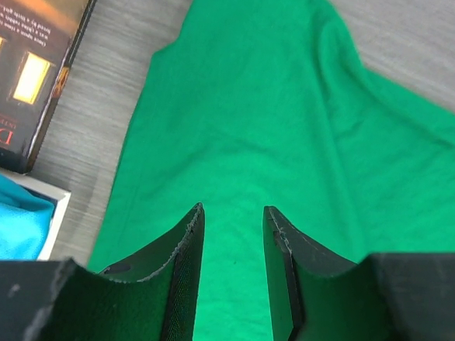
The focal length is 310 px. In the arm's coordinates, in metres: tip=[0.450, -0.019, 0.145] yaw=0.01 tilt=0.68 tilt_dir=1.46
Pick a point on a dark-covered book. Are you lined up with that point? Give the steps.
Dark-covered book: pixel (39, 20)
Going straight down, the gripper lands at: (223, 165)
Error right in the picture ≈ -0.133 m
Error up in the picture ≈ 0.112 m
Picture right, in the arm's axes = (cos(yaw), sin(yaw)) = (cos(0.01), sin(0.01)) = (1.000, 0.010)
Picture up, in the arm's axes = (-sin(yaw), cos(yaw)) = (-0.010, 1.000)
Move = error right × picture right + error up × picture up = -0.133 × (1.000, 0.010) + 0.112 × (-0.010, 1.000) = (-0.134, 0.111) m
Goal = tip + move = (0.450, -0.019) + (-0.134, 0.111) = (0.316, 0.092) m
Distance to move = √((-0.134)² + 0.111²) = 0.174 m
Lined up (within 0.02 m)? 0.174 ≥ 0.02, so no
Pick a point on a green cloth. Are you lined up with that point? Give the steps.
Green cloth: pixel (262, 110)
Going straight down, the gripper lands at: (223, 165)
Error right in the picture ≈ 0.033 m
Error up in the picture ≈ 0.049 m
Picture right, in the arm's axes = (cos(yaw), sin(yaw)) = (cos(0.01), sin(0.01)) = (1.000, 0.010)
Picture up, in the arm's axes = (-sin(yaw), cos(yaw)) = (-0.010, 1.000)
Move = error right × picture right + error up × picture up = 0.033 × (1.000, 0.010) + 0.049 × (-0.010, 1.000) = (0.033, 0.049) m
Goal = tip + move = (0.450, -0.019) + (0.033, 0.049) = (0.483, 0.030) m
Distance to move = √(0.033² + 0.049²) = 0.059 m
Lined up (within 0.02 m)? 0.059 ≥ 0.02, so no
